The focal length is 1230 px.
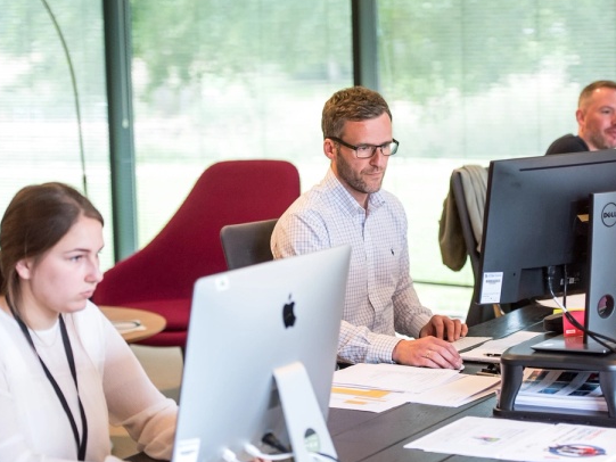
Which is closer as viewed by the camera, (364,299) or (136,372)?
(136,372)

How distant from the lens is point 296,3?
6.45 m

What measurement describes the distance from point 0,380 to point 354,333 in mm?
1149

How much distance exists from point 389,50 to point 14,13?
92.5 inches

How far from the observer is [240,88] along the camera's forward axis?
671 centimetres

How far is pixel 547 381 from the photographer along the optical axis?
8.12ft

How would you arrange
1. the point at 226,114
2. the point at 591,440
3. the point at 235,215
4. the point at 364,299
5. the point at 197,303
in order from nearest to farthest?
the point at 197,303, the point at 591,440, the point at 364,299, the point at 235,215, the point at 226,114

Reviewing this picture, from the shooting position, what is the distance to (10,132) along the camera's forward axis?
7336 millimetres

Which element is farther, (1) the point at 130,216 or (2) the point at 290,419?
(1) the point at 130,216

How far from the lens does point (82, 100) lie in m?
7.16

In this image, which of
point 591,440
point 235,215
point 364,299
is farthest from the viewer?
point 235,215

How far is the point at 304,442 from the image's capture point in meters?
1.79

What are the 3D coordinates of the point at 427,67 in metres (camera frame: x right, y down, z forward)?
(0.60, -0.82, 6.15)

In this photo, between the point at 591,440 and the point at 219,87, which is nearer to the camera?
the point at 591,440

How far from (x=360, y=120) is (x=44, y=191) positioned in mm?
1244

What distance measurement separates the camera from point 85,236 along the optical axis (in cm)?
219

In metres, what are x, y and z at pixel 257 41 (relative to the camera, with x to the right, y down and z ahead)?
(-0.27, -1.02, 6.61)

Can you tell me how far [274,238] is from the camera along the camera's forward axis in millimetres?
3284

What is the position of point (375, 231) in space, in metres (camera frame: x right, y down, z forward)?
(0.19, 0.00, 3.43)

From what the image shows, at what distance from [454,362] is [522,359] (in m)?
0.41

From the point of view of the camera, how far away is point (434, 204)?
242 inches

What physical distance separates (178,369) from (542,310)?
311 centimetres

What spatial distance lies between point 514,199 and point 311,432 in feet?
2.55
